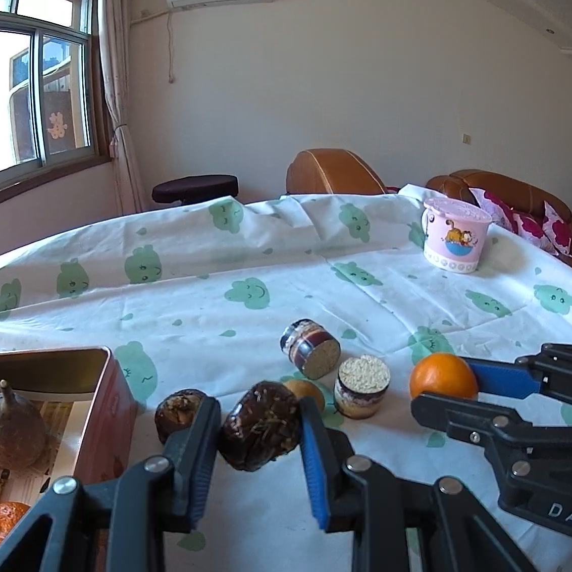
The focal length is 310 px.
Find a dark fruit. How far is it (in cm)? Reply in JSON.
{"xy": [262, 427], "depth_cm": 9.9}
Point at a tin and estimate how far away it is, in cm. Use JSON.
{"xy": [100, 381], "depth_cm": 14.7}
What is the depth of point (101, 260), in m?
0.326
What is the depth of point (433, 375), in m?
0.130
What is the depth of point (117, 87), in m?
1.489
